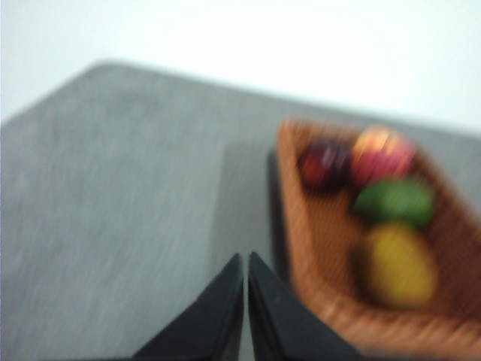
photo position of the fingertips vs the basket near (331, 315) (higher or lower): Higher.
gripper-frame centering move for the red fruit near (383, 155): 6.0in right, then 1.5in down.
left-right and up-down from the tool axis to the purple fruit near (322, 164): 3.3in right, then 1.7in down.
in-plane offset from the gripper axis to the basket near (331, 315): 2.0in right, then 3.1in down.
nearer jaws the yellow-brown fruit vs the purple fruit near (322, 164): The yellow-brown fruit.
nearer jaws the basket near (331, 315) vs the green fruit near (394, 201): The basket.
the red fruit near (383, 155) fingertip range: 12.2in.
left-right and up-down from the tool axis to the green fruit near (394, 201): 5.8in right, then 2.7in down.
